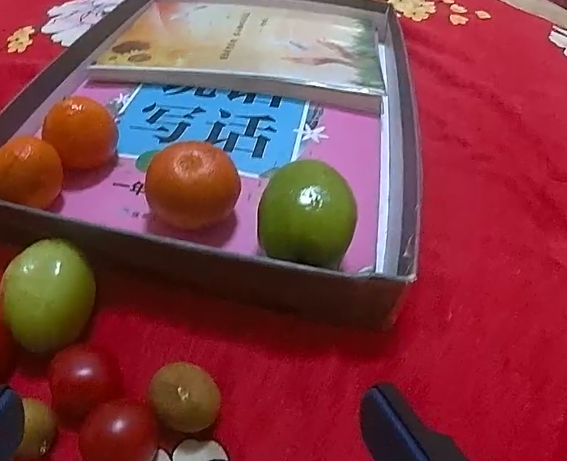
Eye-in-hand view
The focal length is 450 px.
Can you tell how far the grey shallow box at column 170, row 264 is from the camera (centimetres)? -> 17.0 centimetres.
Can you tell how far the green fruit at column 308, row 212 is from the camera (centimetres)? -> 16.2 centimetres.
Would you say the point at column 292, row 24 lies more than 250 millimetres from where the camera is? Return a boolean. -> True
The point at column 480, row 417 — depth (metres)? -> 0.150 metres.
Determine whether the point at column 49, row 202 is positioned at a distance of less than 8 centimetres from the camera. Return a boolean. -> False
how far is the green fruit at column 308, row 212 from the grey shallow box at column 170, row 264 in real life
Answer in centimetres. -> 5.7 centimetres.
